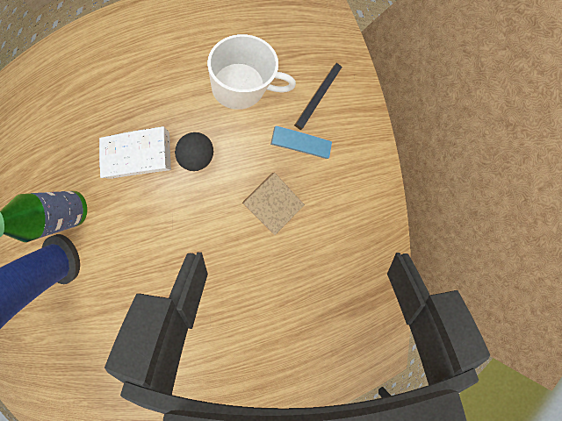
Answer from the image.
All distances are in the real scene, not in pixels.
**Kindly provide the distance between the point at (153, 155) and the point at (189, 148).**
Approximately 58 millimeters

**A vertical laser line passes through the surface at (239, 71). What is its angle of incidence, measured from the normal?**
Approximately 0°

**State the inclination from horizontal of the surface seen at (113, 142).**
Approximately 0°

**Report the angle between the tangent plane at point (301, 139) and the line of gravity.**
Approximately 90°

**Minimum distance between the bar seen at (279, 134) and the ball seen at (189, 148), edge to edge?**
Approximately 92 millimeters

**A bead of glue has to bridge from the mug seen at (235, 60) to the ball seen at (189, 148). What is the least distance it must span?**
Approximately 60 millimeters

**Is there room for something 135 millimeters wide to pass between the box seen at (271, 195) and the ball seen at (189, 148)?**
No

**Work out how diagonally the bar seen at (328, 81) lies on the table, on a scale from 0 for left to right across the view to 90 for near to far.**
Approximately 59°

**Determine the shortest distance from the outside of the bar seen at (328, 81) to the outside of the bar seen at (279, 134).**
Approximately 7 millimeters

